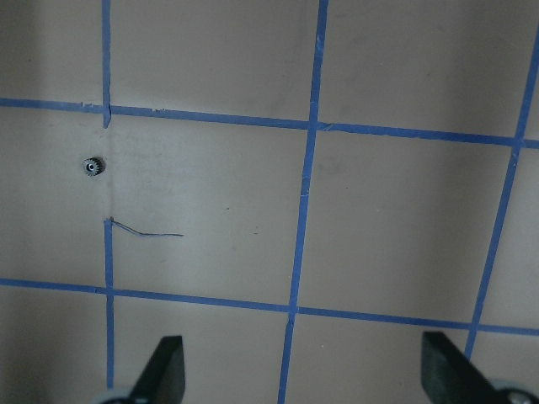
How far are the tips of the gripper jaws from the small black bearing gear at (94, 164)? 0.406 meters
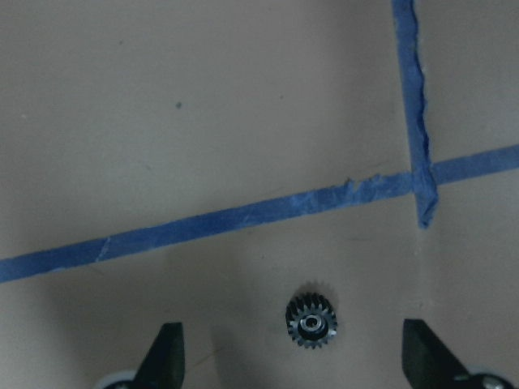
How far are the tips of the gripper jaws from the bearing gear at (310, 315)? 0.011 meters
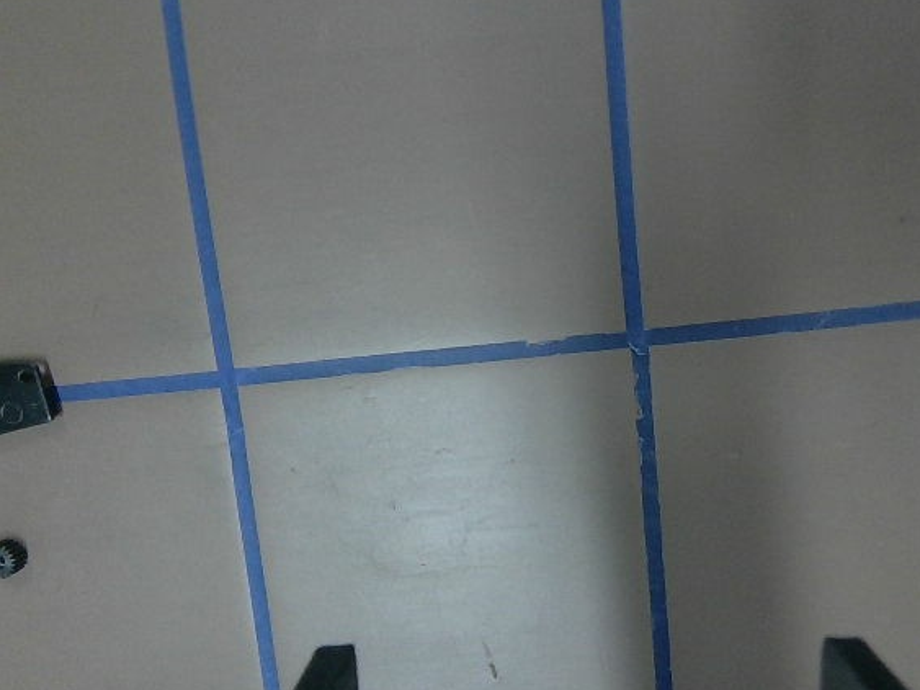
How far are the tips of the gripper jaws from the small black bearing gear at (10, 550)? 0.444 meters
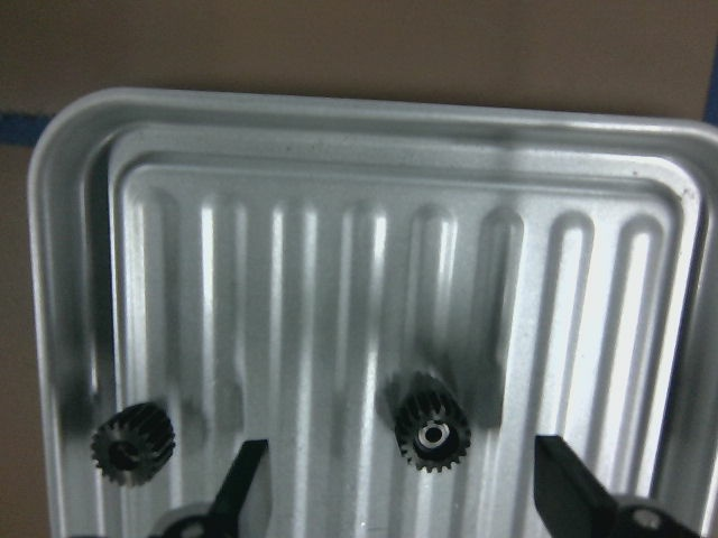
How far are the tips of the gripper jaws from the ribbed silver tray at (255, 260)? 0.074 meters
